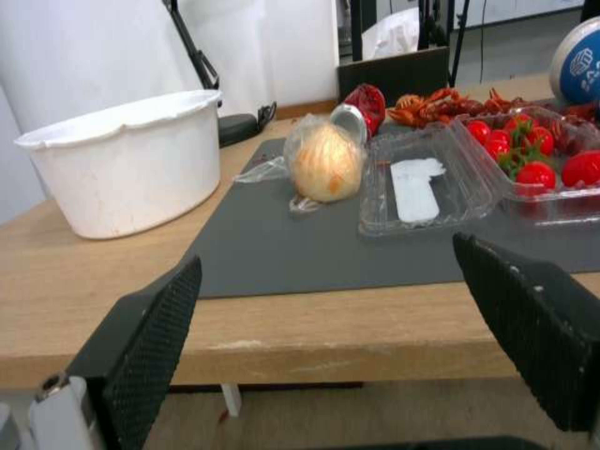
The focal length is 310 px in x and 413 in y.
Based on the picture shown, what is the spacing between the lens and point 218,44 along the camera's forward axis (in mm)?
739

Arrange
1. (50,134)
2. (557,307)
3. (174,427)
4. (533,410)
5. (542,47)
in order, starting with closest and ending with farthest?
(557,307)
(50,134)
(533,410)
(174,427)
(542,47)

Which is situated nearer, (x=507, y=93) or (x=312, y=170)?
(x=312, y=170)

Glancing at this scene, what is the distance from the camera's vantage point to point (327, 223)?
284 millimetres

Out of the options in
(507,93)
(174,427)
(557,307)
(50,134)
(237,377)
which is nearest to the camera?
(557,307)

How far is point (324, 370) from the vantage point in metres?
0.178

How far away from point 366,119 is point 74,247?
1.268 ft

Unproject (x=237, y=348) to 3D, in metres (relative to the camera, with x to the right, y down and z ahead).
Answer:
(-0.037, 0.054, 0.185)

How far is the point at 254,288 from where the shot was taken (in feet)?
0.741

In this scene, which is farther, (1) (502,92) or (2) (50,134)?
(1) (502,92)

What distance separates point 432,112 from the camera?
45.8cm

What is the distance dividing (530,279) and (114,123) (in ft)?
1.697

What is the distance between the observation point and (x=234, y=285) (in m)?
0.233

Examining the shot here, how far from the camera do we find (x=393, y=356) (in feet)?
0.557

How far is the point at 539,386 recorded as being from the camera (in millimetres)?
77

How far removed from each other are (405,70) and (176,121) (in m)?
0.493

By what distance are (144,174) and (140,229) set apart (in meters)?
0.051

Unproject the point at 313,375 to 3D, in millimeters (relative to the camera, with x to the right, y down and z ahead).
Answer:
(8, 65, 181)

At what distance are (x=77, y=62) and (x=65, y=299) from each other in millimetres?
746

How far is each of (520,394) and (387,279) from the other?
1066 mm

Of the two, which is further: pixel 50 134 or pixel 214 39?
pixel 214 39

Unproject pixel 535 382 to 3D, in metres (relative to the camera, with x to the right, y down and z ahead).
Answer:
(0.062, 0.030, 0.079)

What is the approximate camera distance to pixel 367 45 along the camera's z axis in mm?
677
